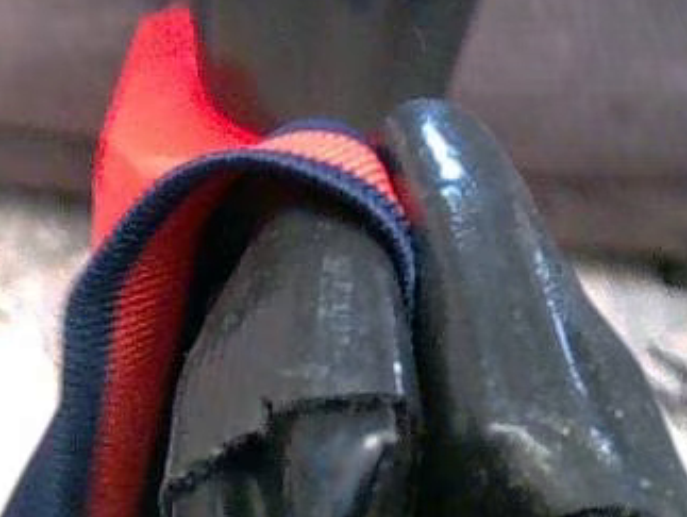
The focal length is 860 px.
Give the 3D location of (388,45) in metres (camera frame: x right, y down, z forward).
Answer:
(0.033, -0.157, 0.632)

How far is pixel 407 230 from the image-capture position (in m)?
0.07

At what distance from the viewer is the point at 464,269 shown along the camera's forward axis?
0.06 m

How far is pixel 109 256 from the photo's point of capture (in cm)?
7.2

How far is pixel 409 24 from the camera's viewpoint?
2.018ft

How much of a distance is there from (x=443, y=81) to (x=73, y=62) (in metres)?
0.47

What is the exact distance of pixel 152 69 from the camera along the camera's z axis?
2.552 ft

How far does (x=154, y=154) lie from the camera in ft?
2.32

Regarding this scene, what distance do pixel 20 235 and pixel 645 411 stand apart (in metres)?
1.23

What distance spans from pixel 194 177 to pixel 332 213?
0.01m

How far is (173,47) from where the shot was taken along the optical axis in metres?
0.80

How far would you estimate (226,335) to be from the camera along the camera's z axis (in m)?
0.06

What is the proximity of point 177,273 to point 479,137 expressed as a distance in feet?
0.11

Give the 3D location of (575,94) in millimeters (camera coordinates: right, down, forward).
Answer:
(251, -179, 957)

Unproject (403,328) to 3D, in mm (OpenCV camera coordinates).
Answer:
(4, 5, 61)

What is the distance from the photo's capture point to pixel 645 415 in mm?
68
